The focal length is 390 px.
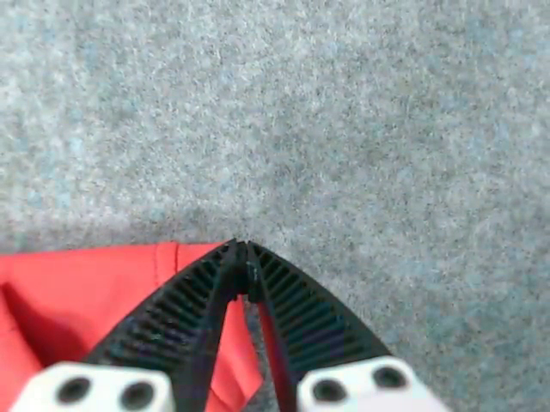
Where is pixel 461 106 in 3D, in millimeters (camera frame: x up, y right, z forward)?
(35, 71, 145)

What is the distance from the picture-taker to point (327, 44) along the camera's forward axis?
143 millimetres

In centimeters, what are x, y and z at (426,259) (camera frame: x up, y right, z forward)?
(-2.2, 5.9, 14.6)

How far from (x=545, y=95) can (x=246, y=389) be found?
0.153m

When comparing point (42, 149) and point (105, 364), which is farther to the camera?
point (42, 149)

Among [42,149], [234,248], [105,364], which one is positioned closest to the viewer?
[105,364]

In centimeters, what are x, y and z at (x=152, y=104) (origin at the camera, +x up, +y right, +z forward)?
(3.5, -4.3, 14.3)

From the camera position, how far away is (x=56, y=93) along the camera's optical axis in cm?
14.3

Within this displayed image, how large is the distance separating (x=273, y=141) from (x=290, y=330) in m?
0.074

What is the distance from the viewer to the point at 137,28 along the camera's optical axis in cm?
14.1

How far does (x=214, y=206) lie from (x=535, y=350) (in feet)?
0.443

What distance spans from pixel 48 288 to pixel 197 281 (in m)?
0.057

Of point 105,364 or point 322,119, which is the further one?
point 322,119

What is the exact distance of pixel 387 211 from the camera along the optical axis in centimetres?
14.5

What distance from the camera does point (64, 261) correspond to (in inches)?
5.10

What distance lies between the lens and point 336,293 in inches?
5.77

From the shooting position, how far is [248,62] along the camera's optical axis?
0.143m

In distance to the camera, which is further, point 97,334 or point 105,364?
point 97,334

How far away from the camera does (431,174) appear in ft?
0.477

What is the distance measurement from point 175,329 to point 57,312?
0.062 metres

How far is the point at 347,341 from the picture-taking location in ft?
0.288

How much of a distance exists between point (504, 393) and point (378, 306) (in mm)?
61

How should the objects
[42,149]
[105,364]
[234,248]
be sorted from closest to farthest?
[105,364] < [234,248] < [42,149]
